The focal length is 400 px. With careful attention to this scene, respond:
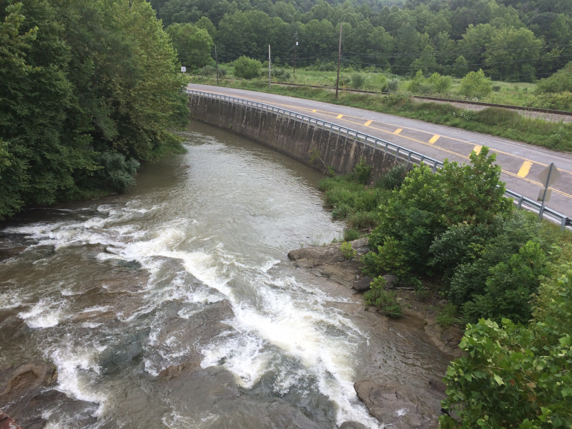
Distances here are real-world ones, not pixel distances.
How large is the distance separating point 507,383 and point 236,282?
915cm

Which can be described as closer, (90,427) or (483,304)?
(90,427)

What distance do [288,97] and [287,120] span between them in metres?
15.9

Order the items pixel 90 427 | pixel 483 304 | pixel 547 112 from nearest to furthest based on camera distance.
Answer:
pixel 90 427 < pixel 483 304 < pixel 547 112

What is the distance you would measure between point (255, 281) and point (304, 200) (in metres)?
9.60

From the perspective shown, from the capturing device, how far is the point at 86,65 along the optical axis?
19.2m

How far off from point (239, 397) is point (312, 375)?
1.81 m

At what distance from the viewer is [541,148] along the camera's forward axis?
2388 cm

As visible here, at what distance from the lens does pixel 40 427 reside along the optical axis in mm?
8062

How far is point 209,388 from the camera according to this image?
9.15m

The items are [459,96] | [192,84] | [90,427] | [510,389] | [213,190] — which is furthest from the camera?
[192,84]

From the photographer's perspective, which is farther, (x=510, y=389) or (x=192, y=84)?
(x=192, y=84)

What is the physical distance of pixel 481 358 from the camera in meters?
6.33

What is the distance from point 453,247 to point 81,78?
18.8 meters

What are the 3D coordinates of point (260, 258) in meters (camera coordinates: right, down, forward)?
(-0.98, 1.72, 15.67)

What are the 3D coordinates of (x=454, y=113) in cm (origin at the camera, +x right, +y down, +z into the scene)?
(1328, -795, 3147)

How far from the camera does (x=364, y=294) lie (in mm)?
13008

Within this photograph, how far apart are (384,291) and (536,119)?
21602 mm

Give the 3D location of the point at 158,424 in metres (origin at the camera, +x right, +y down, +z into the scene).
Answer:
(-2.62, 4.33, 8.23)

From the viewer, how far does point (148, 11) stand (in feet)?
85.1

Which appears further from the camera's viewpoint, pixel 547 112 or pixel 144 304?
pixel 547 112

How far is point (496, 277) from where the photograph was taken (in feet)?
31.8

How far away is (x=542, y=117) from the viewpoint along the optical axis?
27.6 meters
